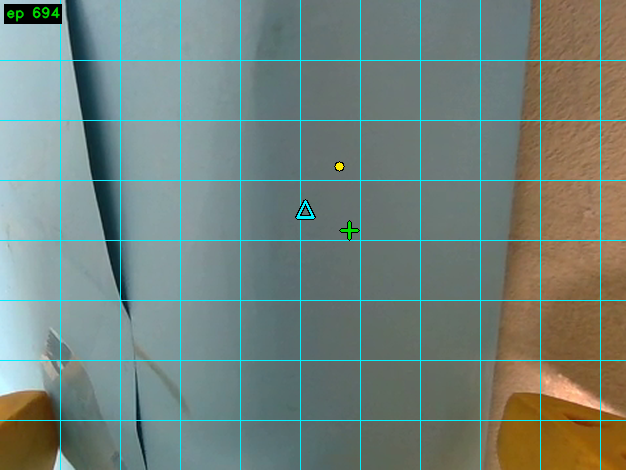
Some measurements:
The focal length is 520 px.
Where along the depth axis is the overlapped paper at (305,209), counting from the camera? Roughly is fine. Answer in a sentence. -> It's roughly 0.06 m from the lens.
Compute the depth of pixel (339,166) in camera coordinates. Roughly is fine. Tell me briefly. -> Close to 0.06 m.
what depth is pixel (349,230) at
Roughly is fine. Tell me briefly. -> 0.07 m, roughly.
